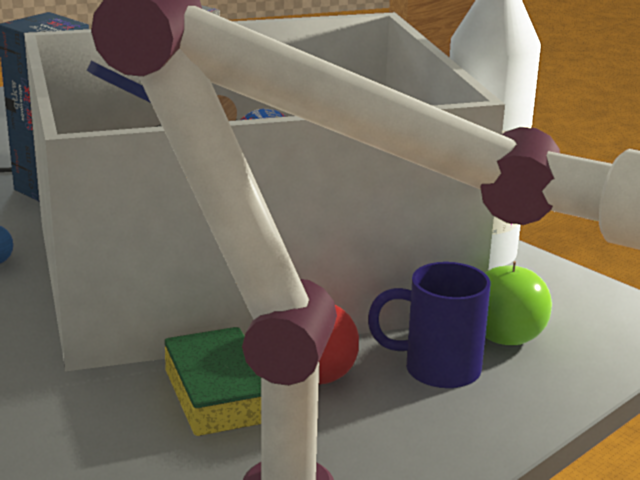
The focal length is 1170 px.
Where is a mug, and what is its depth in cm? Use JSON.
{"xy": [440, 323], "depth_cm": 100.1}
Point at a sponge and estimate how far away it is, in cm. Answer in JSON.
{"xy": [214, 380], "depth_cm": 97.1}
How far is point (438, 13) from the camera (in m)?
2.554
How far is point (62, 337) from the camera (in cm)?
102.3
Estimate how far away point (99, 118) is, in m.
1.248
